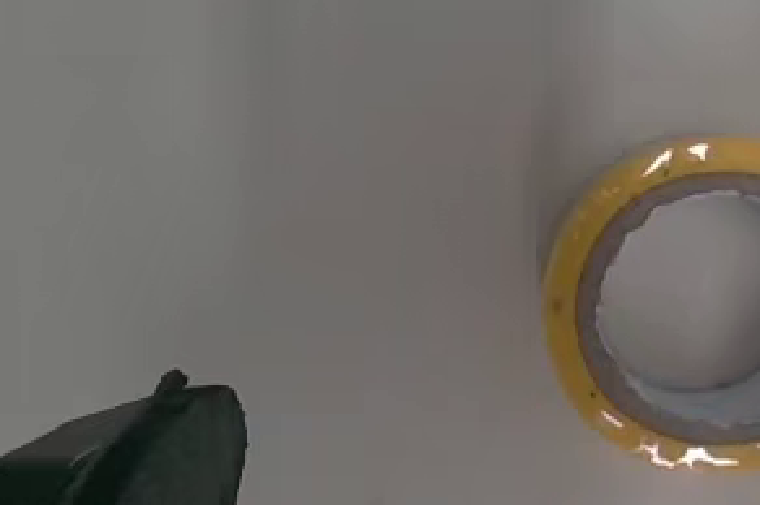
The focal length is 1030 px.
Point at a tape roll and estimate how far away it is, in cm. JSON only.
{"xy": [748, 425], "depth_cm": 13.6}
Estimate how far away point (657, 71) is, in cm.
13.6
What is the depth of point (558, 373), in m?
0.137
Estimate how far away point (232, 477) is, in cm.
10.0
